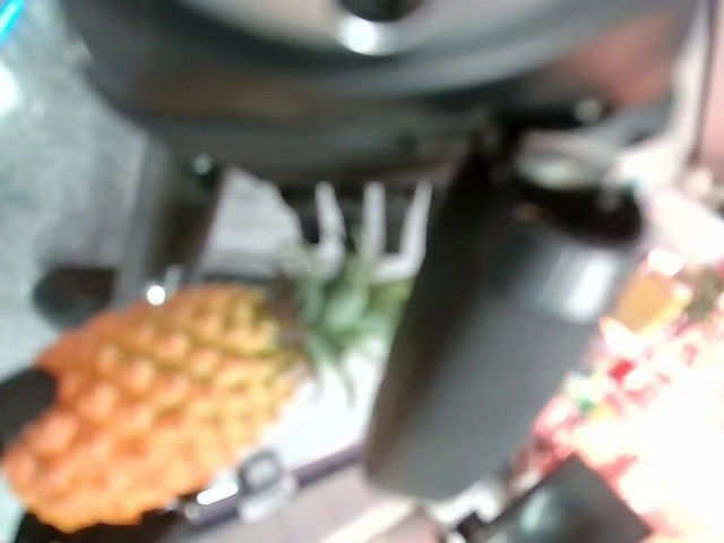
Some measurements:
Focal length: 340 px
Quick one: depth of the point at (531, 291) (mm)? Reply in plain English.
Seen from the camera, the point at (531, 291) lies at a depth of 70 millimeters.
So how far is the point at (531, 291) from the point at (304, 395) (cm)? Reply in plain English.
The 3D distance between the point at (531, 291) and the point at (304, 395) comes to 12.1 centimeters.
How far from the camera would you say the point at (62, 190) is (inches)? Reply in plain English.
From where the picture was taken, the point at (62, 190) is about 16.0 inches away.
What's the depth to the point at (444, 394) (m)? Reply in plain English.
Looking through the camera, the point at (444, 394) is about 0.063 meters away.
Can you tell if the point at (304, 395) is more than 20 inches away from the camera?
no
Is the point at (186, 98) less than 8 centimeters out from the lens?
yes
